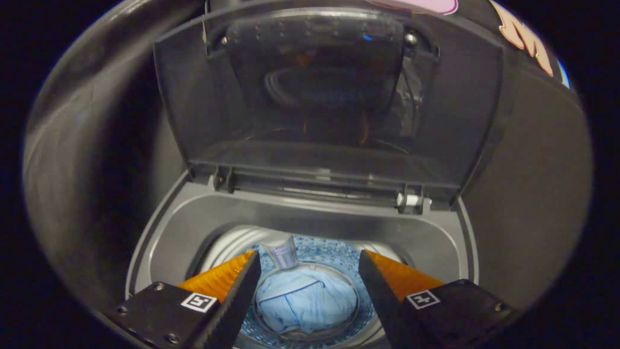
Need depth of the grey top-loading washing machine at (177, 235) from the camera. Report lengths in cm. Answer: 21.6
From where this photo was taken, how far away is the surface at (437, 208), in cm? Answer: 21.2
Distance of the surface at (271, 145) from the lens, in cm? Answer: 22.3
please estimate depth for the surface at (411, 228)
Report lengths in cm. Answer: 21.4
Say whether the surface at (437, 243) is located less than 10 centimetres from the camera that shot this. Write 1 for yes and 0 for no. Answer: 0
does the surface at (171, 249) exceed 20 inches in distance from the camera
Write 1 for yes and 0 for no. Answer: 0
